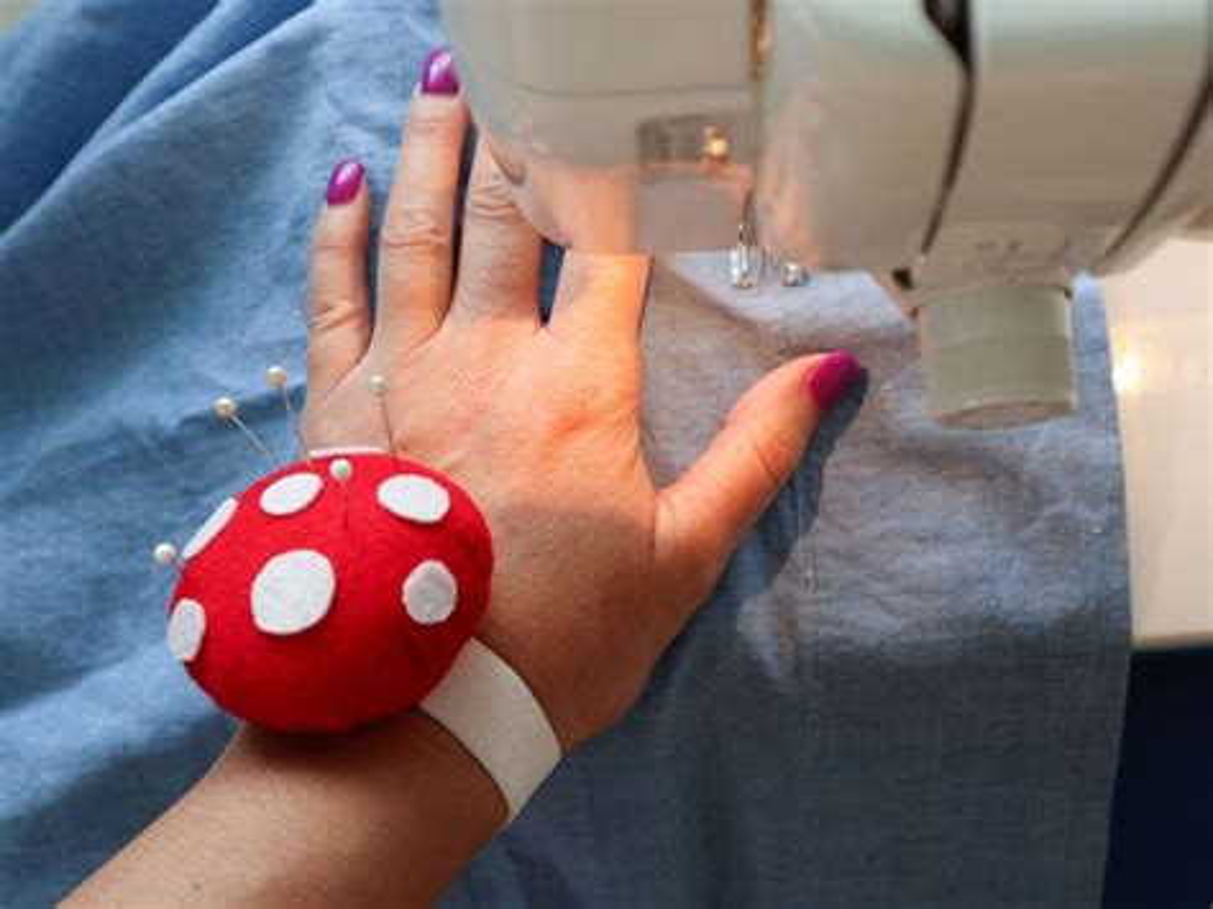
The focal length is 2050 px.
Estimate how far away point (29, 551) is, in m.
0.54
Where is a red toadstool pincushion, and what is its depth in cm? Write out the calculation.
Position in the image: (331, 592)
Endpoints: (180, 659), (484, 523)
Apparent size = √((484 − 180)² + (659 − 523)²) = 333 px
Actual size ≈ 7.0 cm
Depth = focal length × actual size ÷ apparent size = 2050 × 7.0 ÷ 333 = 43.1 cm
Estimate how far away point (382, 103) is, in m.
0.54
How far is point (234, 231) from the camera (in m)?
0.56
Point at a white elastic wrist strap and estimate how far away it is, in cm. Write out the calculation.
Position in the image: (497, 723)
Endpoints: (456, 659), (536, 787)
Apparent size = √((536 − 456)² + (787 − 659)²) = 151 px
Actual size ≈ 3.4 cm
Depth = focal length × actual size ÷ apparent size = 2050 × 3.4 ÷ 151 = 46.2 cm
